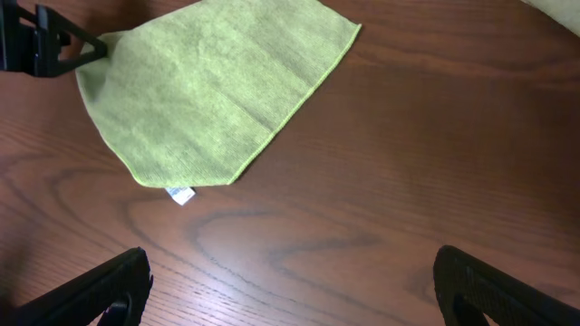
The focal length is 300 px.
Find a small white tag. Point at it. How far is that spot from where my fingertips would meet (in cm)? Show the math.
Where the fingertips would meet: at (286, 269), depth ~ 9.5 cm
Small white tag: at (182, 194), depth ~ 33.5 cm
Ahead = object depth - fingertip depth = 33.5 - 9.5 = 24.0 cm
Right of the fingertips ~ -11.9 cm
Down from the fingertips ~ 0.2 cm
Total distance = sqrt(ahead**2 + right**2 + down**2) = sqrt(24.0**2 + (-11.9)**2 + 0.2**2) = 26.8 cm
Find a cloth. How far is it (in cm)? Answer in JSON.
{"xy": [204, 80], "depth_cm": 35.2}
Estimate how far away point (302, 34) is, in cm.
33.9
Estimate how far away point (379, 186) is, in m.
0.294
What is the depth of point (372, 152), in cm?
30.1
